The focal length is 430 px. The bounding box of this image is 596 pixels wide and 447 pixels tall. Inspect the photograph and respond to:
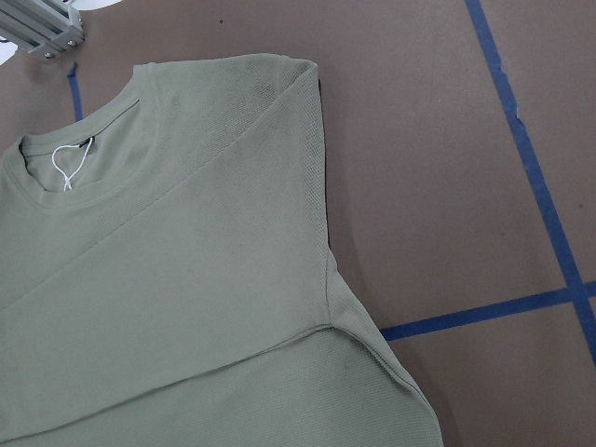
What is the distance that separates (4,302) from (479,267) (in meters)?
0.478

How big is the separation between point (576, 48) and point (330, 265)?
0.804 ft

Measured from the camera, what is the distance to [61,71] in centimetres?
48.2

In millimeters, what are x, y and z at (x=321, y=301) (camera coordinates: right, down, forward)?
(18, 62, 339)

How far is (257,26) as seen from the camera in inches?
16.04

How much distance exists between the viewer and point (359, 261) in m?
0.348

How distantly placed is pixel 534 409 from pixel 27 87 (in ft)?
1.941

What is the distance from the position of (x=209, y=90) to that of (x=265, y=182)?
113 millimetres

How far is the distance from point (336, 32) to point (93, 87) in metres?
0.270

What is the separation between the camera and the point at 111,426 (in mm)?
402

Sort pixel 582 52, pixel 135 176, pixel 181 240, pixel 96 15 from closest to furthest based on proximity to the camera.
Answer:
pixel 582 52
pixel 181 240
pixel 135 176
pixel 96 15

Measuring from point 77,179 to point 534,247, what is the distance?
1.420 ft

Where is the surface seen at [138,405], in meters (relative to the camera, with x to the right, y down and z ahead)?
(-0.147, 0.168, 0.394)

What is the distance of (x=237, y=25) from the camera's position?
16.36 inches

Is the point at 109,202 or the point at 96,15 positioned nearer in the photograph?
the point at 109,202

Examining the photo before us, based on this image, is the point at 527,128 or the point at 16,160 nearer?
the point at 527,128

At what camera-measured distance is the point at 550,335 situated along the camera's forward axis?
29.9 centimetres

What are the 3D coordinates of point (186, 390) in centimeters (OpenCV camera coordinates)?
(-9.9, 14.9, 37.9)

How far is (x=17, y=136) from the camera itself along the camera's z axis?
494 mm

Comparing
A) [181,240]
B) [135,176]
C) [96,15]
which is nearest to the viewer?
[181,240]

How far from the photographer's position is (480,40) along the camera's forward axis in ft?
1.115

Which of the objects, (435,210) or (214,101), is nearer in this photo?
(435,210)

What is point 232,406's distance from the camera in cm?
36.4
